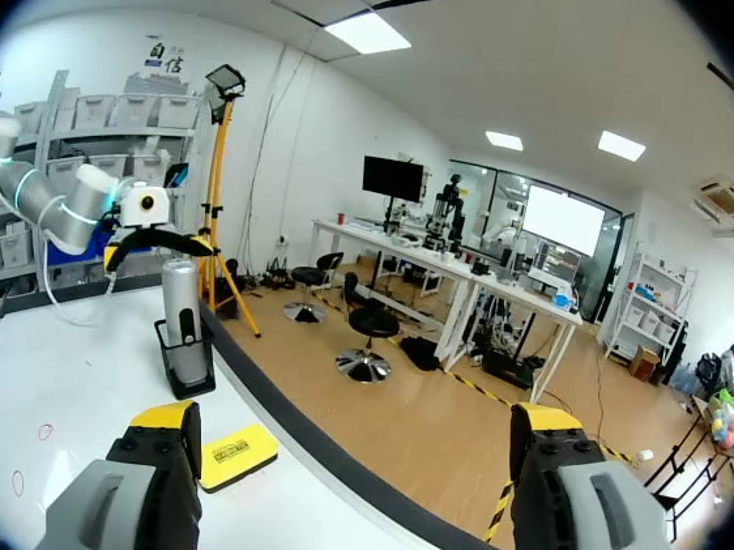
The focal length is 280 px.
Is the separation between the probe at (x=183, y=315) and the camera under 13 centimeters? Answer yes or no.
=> No.
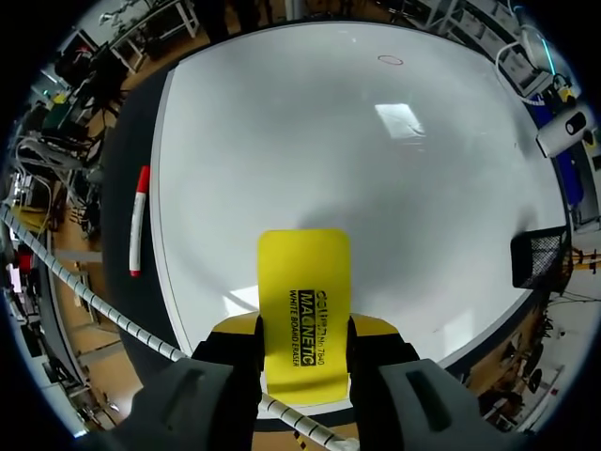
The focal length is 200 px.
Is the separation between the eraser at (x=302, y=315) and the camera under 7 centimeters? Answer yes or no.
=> No.
